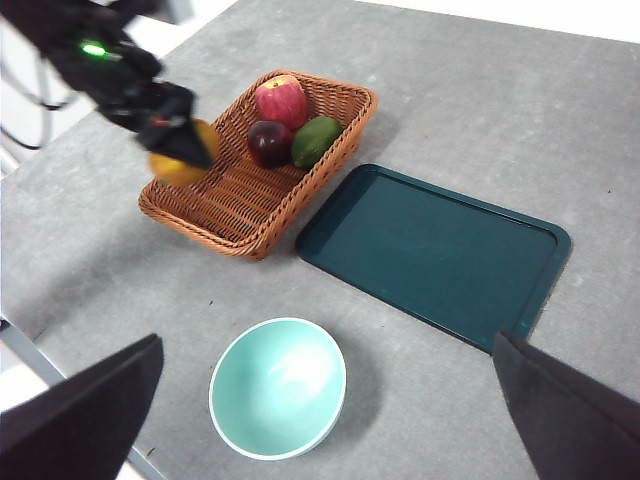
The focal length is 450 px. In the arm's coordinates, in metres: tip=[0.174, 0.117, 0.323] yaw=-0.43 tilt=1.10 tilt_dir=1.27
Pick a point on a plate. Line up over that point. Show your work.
Plate: pixel (436, 250)
Going straight down, the gripper lands: below the picture
Error right in the picture ~ 0.053 m
Error up in the picture ~ 0.252 m
Picture right, in the arm's axes = (cos(yaw), sin(yaw)) = (cos(-0.43), sin(-0.43)) = (0.909, -0.417)
Picture up, in the arm's axes = (-sin(yaw), cos(yaw)) = (0.417, 0.909)
Move = error right * picture right + error up * picture up = 0.053 * (0.909, -0.417) + 0.252 * (0.417, 0.909) = (0.153, 0.207) m
New position = tip + move = (0.174, 0.117) + (0.153, 0.207) = (0.327, 0.324) m
Distance to move = sqrt(0.153**2 + 0.207**2) = 0.257 m
Lined up before the move (within 0.02 m)? 0.257 >= 0.02, so no
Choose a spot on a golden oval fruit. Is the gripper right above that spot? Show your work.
Golden oval fruit: pixel (176, 172)
Going straight down, the gripper lands: below the picture
Error right in the picture ~ -0.197 m
Error up in the picture ~ 0.293 m
Picture right, in the arm's axes = (cos(yaw), sin(yaw)) = (cos(-0.43), sin(-0.43)) = (0.909, -0.417)
Picture up, in the arm's axes = (-sin(yaw), cos(yaw)) = (0.417, 0.909)
Move = error right * picture right + error up * picture up = -0.197 * (0.909, -0.417) + 0.293 * (0.417, 0.909) = (-0.057, 0.348) m
New position = tip + move = (0.174, 0.117) + (-0.057, 0.348) = (0.117, 0.465) m
Distance to move = sqrt((-0.057)**2 + 0.348**2) = 0.353 m
Lined up (within 0.02 m)? 0.353 >= 0.02, so no
